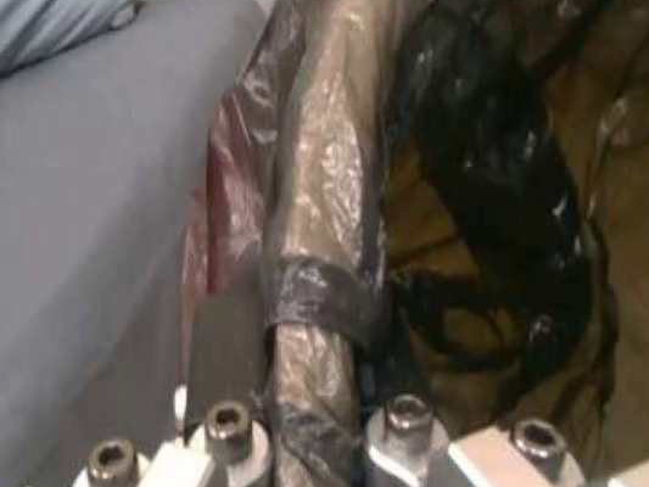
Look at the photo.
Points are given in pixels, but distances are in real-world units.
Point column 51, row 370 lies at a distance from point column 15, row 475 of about 6 cm.
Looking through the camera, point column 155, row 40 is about 70 cm away.
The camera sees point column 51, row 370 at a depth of 37 cm.
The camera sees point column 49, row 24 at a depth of 71 cm.
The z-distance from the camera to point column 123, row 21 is 75 cm.
